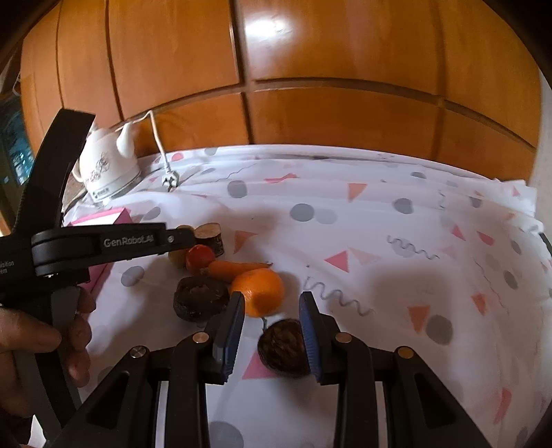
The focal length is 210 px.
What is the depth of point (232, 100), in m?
0.352
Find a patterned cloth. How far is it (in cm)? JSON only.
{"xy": [430, 257], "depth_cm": 18.5}
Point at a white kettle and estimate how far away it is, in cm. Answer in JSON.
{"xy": [106, 167], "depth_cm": 33.1}
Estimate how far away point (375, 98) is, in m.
0.285
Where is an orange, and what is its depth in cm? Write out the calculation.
Position in the image: (261, 286)
Opposite edges: (245, 272), (274, 311)
Size in the image = sqrt((274 - 245)^2 + (311 - 272)^2) = 49 px
Real size ≈ 3.6 cm
Distance from the camera = focal length * real size / size in the image = 210 * 3.6 / 49 = 15.4 cm
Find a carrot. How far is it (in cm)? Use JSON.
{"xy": [225, 271], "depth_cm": 17.8}
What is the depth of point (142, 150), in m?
0.467
